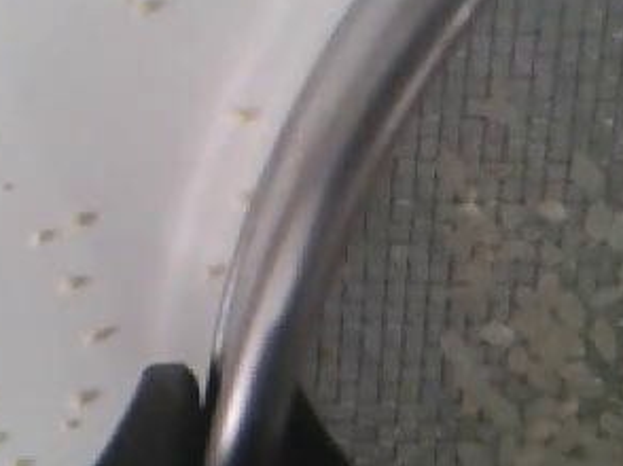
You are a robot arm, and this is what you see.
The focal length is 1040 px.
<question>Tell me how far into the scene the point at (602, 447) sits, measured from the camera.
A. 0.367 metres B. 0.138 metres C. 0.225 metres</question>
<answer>B</answer>
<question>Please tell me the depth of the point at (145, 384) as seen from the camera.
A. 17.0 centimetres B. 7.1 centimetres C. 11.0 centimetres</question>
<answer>C</answer>
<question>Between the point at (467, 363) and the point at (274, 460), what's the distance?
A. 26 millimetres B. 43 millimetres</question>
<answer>B</answer>
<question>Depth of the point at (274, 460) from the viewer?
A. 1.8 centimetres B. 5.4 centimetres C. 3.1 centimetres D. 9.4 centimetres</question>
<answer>D</answer>
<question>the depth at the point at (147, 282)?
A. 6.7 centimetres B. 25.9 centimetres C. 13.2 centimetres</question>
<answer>C</answer>
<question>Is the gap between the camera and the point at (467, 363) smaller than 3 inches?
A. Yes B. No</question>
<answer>B</answer>
